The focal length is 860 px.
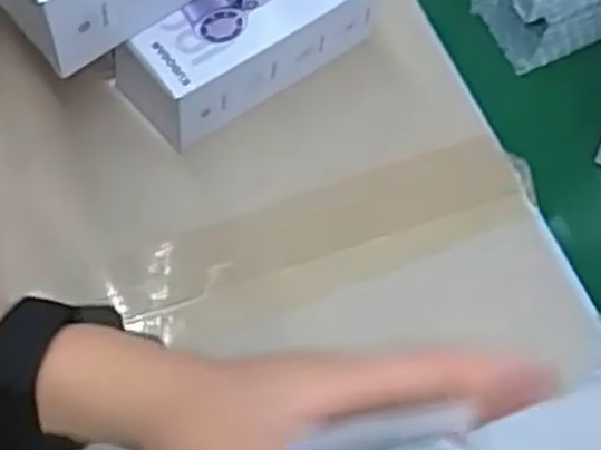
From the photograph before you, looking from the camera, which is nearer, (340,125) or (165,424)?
(165,424)

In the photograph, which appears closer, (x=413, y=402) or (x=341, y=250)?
(x=413, y=402)

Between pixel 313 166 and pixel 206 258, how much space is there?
0.092 metres

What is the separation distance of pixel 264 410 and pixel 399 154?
32.1 cm

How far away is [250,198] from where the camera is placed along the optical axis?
54.5 cm

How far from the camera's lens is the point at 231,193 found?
1.785 feet

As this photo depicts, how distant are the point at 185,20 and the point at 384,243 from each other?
186 mm

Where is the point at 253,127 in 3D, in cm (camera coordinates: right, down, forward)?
(-3.1, -6.4, 56.1)

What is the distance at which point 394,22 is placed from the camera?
1.933 feet

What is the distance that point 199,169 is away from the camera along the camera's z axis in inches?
21.54

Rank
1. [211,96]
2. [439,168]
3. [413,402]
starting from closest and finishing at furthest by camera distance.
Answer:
[413,402] < [211,96] < [439,168]

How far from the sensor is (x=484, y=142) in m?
0.578

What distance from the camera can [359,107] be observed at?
0.575 metres

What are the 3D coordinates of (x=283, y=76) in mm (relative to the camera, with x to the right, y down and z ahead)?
(-11, -100, 567)

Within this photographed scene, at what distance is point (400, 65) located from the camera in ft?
1.923

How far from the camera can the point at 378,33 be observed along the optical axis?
0.587 metres

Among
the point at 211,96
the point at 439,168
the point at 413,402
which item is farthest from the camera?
the point at 439,168

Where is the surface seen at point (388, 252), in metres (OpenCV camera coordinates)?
(0.055, 0.016, 0.547)

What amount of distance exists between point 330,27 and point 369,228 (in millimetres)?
133

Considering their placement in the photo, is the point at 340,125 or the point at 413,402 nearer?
the point at 413,402

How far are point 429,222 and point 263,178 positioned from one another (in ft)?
0.359

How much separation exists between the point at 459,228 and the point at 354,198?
0.228ft

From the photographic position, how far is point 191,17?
1.699 ft
